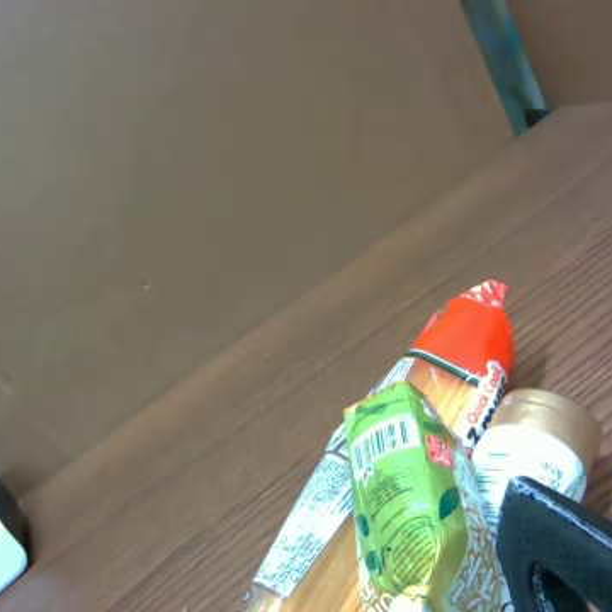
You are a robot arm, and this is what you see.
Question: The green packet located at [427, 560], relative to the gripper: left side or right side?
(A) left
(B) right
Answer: (B)

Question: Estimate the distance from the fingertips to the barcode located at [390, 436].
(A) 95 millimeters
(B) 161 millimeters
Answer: (B)

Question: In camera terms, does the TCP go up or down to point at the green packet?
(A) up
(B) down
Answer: (B)

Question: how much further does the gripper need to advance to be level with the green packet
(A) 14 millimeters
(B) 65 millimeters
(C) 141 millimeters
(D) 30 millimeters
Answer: (B)

